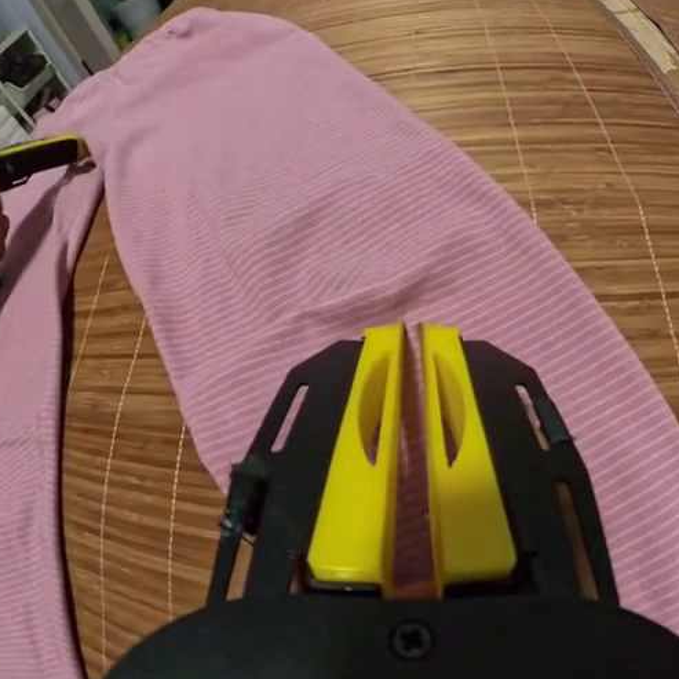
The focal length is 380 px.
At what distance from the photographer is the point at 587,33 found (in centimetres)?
24.7

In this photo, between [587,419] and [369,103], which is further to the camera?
[369,103]

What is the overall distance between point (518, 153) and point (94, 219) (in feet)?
1.202

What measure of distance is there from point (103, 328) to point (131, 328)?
32 mm

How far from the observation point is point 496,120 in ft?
0.739

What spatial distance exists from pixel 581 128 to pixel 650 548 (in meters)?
0.256

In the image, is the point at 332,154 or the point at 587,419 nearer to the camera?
the point at 587,419

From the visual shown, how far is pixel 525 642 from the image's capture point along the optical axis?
3.9 centimetres

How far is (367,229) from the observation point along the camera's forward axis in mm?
214

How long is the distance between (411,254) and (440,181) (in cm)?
5.6

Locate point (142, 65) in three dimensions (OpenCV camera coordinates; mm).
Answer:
(-306, -388, 448)

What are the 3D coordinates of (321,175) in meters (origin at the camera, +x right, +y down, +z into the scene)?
(-0.015, -0.107, 0.241)

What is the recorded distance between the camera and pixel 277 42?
363mm

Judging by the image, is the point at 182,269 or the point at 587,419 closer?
the point at 587,419

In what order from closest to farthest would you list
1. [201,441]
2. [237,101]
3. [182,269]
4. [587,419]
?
[587,419], [201,441], [182,269], [237,101]

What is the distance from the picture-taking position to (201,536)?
18.0 cm

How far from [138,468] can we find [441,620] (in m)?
0.213

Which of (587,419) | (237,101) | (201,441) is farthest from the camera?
(237,101)

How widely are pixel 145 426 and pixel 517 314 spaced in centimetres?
21.7

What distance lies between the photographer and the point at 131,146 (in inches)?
13.15

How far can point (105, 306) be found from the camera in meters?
0.271

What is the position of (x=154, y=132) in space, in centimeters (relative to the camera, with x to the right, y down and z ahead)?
(-19.1, -20.0, 33.6)

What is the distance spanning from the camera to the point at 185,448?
202 mm
